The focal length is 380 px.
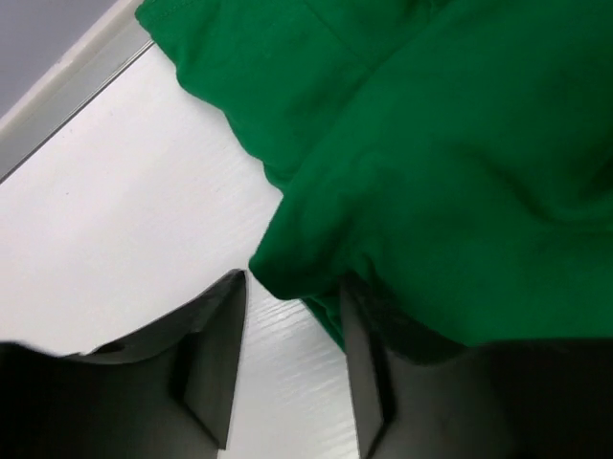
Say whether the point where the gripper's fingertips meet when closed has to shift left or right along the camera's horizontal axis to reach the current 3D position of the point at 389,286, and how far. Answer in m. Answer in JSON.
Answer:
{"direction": "right", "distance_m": 0.036}

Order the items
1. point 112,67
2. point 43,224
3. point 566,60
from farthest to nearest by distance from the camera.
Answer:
point 43,224
point 112,67
point 566,60

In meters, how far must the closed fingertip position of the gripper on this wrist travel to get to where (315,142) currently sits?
0.06

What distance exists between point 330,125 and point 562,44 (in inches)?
3.22

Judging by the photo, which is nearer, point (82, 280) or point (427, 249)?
point (427, 249)

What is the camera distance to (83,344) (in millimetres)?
78

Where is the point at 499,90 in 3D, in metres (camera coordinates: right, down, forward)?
(0.061, -0.047, 0.120)

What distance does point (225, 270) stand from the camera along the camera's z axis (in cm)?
20.1

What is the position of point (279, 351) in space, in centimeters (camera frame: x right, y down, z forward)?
(-1.6, 6.1, 19.5)

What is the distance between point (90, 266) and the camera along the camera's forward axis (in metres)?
0.23

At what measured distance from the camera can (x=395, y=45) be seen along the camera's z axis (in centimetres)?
14.7

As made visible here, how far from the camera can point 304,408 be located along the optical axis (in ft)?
0.63

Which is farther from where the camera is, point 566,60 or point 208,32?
point 208,32

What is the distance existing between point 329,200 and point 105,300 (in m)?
0.17

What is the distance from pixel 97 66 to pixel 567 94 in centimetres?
23.7

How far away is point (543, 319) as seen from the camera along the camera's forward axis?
4.95 inches

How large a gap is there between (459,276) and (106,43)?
228 mm

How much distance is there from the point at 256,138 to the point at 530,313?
0.13m

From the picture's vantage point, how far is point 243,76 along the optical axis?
0.17m

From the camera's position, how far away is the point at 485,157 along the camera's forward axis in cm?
12.2

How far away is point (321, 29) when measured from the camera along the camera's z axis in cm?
15.4

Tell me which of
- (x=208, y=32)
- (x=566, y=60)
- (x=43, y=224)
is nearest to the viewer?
(x=566, y=60)

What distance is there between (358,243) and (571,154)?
0.07 metres

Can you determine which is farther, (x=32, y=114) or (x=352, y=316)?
(x=32, y=114)

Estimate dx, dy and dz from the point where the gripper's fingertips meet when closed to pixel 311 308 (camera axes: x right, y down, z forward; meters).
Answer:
(0.007, 0.015, 0.009)

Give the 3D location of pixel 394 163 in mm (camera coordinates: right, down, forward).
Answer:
(29, -24, 128)

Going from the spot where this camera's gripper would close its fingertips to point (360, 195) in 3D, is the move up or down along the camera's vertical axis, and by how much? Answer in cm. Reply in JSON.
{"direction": "up", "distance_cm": 3.0}
